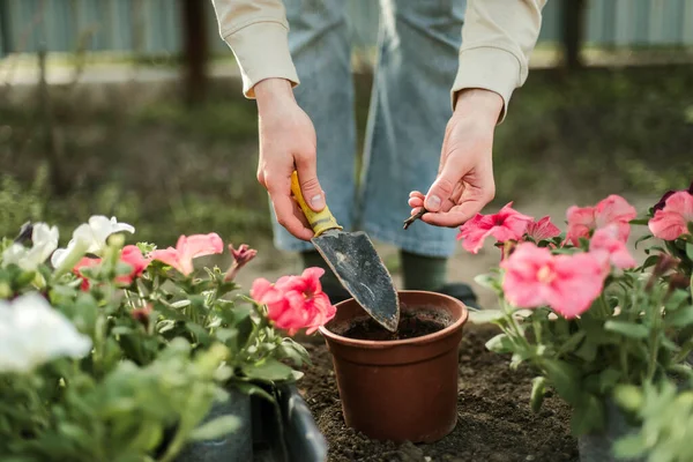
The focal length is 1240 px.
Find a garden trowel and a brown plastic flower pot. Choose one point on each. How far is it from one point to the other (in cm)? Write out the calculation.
Garden trowel: pixel (354, 263), depth ≈ 149.0 cm
Brown plastic flower pot: pixel (399, 367), depth ≈ 141.1 cm
Difference across the image ≈ 12.6 cm
Depth difference = 149.0 − 141.1 = 7.9 cm
Distance = √(difference across the image² + depth difference²) = √(12.6² + 7.9²) = 14.9 cm
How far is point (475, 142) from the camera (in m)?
1.482
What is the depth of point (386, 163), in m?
2.009
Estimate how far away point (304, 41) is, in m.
1.824
